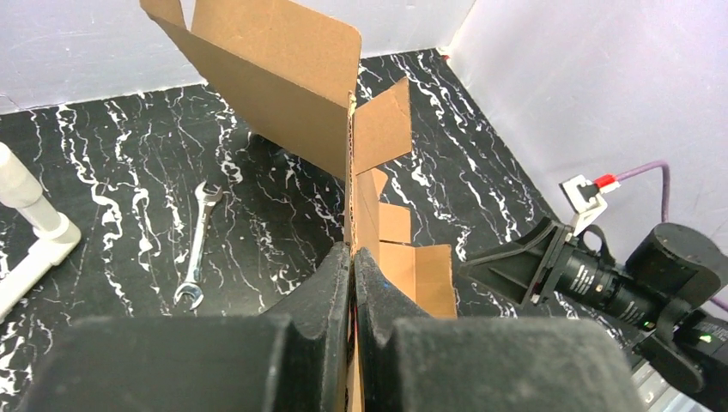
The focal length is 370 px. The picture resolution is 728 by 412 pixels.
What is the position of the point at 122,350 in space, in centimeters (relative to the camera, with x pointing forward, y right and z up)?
(3.2, -2.0, -1.2)

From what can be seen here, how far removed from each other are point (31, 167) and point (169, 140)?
17.2 centimetres

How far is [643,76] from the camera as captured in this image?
1.849 feet

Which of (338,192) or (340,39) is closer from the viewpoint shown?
(340,39)

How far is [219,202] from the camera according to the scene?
537mm

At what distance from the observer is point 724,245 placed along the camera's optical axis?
1.776 feet

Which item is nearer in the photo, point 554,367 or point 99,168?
point 554,367

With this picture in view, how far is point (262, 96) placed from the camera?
38.7cm

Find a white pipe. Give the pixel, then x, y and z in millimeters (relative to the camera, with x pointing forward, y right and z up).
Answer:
(34, 215), at (379, -334, -7)

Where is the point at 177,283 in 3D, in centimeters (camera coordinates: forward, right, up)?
(47.2, -23.0, -9.5)

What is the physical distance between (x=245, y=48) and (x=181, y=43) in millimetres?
105

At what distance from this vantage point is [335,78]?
0.29 m

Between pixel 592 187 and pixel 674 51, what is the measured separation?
29.9cm

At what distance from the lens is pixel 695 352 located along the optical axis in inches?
13.58

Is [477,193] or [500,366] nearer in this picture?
[500,366]

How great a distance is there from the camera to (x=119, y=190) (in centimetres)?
50.5

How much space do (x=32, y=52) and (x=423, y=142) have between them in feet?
1.95

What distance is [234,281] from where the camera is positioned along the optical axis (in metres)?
0.49
